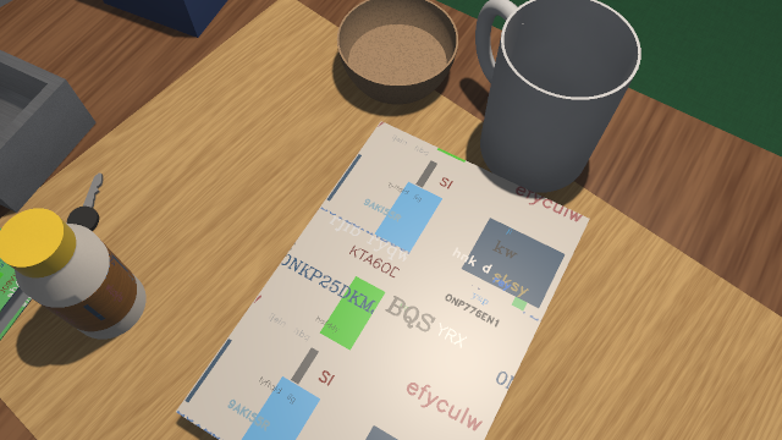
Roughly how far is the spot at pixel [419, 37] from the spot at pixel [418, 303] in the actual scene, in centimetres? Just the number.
20.6

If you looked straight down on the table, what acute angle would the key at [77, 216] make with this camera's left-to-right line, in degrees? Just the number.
74

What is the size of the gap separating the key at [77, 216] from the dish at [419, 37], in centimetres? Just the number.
17.3

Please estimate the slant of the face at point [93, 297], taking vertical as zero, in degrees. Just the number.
0

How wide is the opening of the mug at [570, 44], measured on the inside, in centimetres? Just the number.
7.1

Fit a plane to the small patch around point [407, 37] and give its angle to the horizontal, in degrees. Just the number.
0

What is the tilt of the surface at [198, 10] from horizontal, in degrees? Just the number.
90

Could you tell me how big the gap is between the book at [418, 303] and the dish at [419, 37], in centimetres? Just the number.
1.9

